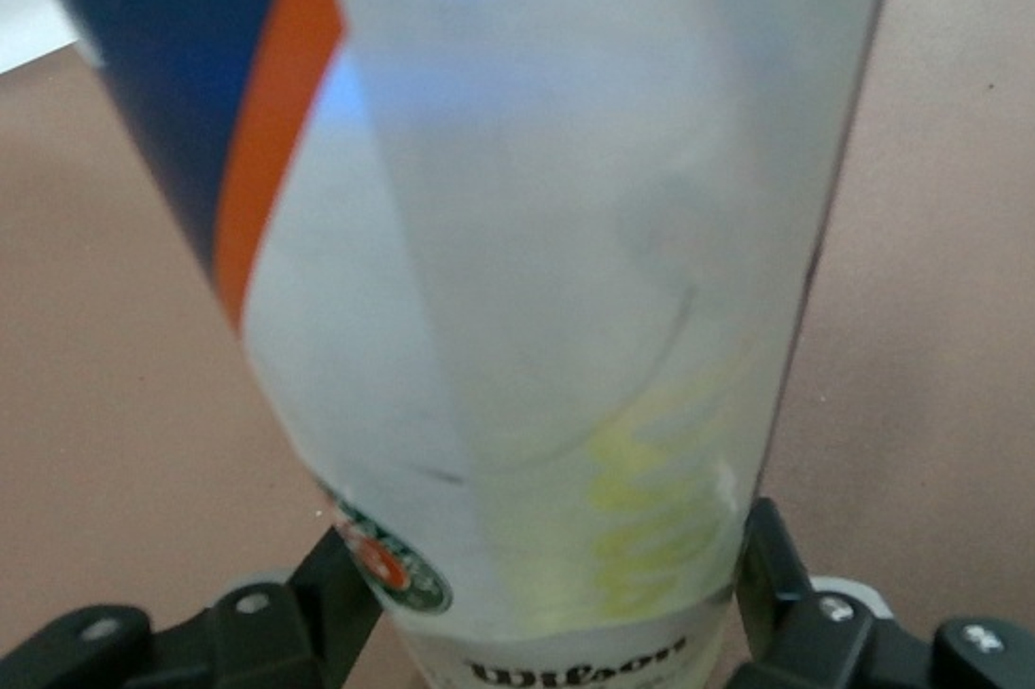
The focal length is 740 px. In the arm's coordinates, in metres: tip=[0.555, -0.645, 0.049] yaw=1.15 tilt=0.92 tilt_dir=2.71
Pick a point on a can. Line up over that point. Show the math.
Can: at (568, 231)
Going straight down, the gripper lands at: (573, 642)
Offset right in the picture ≈ 0.007 m
Offset up in the picture ≈ -0.024 m, after correcting for the viewing angle (in raw pixels, the point is above the landing spot)
Picture right, in the arm's axes = (cos(yaw), sin(yaw)) = (cos(1.15), sin(1.15)) = (0.408, 0.913)
Picture up, in the arm's axes = (-sin(yaw), cos(yaw)) = (-0.913, 0.408)
Move = offset right × picture right + offset up × picture up = 0.007 × (0.408, 0.913) + (-0.024) × (-0.913, 0.408) = (0.025, -0.003) m
Goal = tip + move = (0.555, -0.645) + (0.025, -0.003) = (0.580, -0.648) m
Distance to move = √(0.025² + (-0.003)²) = 0.025 m
Lined up already (within 0.02 m)? 0.025 ≥ 0.02, so no
